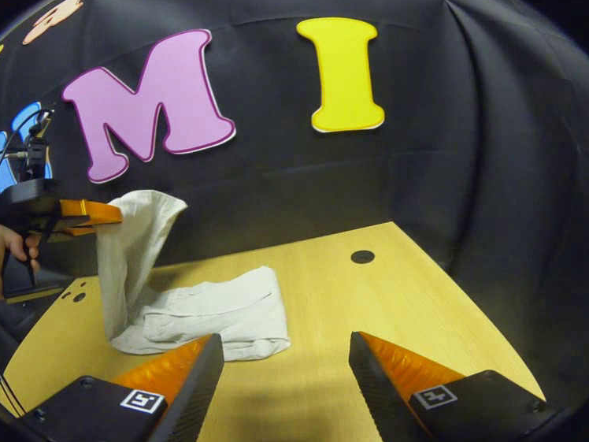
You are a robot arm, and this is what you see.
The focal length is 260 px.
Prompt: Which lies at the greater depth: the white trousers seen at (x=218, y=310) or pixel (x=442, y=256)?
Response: Pixel (x=442, y=256)

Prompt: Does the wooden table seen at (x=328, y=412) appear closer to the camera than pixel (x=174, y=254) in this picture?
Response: Yes

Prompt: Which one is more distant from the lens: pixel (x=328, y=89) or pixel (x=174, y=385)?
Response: Pixel (x=328, y=89)

